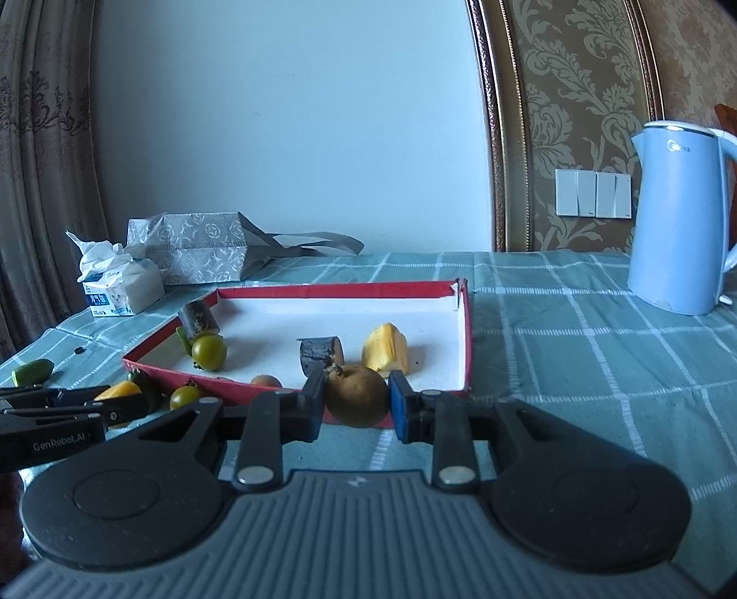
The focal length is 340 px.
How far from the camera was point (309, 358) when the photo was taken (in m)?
0.272

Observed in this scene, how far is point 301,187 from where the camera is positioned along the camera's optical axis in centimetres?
79.1

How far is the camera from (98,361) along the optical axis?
34.6cm

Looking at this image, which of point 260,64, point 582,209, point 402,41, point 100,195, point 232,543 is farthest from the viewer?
point 100,195

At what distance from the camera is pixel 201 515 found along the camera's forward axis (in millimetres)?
43

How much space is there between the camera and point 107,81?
0.817 m

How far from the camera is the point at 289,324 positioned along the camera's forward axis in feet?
1.275

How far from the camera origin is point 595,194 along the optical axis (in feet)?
1.725

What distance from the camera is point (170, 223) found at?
56.2cm

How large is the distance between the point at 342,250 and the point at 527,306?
1.180 ft

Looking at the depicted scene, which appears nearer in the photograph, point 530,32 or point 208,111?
point 530,32

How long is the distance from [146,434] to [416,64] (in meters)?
0.771

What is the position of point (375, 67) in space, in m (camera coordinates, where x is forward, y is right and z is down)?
(0.634, 0.042, -0.494)

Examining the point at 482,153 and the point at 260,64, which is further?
the point at 260,64

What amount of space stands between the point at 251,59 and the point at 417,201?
56.0 centimetres

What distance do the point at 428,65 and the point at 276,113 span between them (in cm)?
37.5

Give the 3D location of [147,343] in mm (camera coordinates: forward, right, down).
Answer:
(319, -225, 53)

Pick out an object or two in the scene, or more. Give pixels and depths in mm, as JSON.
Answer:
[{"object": "brown pear", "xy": [357, 396], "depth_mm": 120}]
